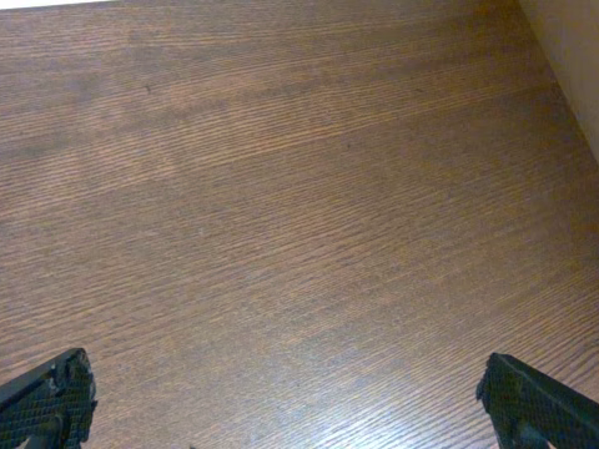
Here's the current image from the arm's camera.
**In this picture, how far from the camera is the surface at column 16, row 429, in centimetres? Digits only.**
6.8

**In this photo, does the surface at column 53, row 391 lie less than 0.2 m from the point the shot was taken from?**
yes

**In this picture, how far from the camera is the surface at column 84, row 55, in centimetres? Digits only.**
29.1

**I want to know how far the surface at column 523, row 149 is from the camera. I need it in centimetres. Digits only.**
41.6

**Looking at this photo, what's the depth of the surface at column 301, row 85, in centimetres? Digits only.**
34.7

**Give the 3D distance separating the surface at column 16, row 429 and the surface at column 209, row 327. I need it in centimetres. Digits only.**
20.6

